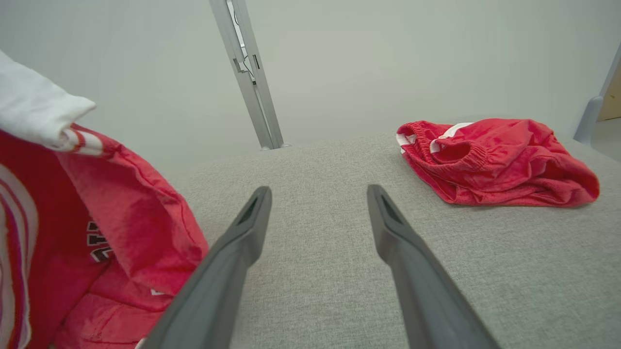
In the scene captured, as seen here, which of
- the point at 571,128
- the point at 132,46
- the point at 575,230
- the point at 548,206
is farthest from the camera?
the point at 571,128

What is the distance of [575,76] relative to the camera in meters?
0.623

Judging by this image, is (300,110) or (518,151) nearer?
(518,151)

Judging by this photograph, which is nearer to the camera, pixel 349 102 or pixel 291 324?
pixel 291 324

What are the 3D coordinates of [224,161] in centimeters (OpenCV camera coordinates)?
(-15.8, -2.1, 44.3)

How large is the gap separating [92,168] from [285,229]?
170 mm

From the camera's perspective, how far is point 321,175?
1.083 ft

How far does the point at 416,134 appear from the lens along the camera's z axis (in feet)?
0.978

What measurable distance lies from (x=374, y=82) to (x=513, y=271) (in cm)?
56.7

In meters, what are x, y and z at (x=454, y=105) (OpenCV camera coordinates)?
(0.409, -0.192, 0.678)

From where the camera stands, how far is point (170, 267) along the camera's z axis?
0.603 ft

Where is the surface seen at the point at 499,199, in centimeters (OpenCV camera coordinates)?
(17.9, 2.5, 22.3)

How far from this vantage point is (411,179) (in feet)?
0.952

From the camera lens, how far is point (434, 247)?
20.8cm

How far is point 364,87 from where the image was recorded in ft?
2.153

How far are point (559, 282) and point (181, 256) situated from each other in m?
0.281

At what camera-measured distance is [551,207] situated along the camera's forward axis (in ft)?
0.720

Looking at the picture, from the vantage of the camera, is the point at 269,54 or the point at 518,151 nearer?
the point at 518,151

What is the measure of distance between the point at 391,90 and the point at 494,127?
426 millimetres

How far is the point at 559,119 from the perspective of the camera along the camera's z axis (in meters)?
0.691

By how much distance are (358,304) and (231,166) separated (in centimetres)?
31.0

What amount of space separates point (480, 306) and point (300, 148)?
0.331m

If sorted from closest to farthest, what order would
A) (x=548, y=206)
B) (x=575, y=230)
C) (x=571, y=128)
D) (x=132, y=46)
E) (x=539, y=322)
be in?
1. (x=539, y=322)
2. (x=575, y=230)
3. (x=548, y=206)
4. (x=132, y=46)
5. (x=571, y=128)
